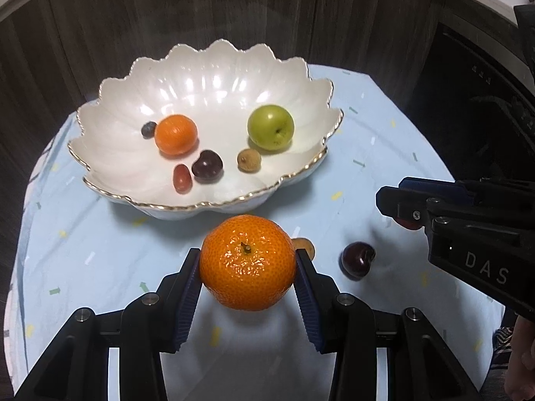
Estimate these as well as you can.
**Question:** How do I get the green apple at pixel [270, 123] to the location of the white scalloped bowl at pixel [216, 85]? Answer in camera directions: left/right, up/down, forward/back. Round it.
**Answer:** Left by 7 cm / up by 9 cm / forward by 9 cm.

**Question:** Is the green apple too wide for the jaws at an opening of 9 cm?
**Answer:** No.

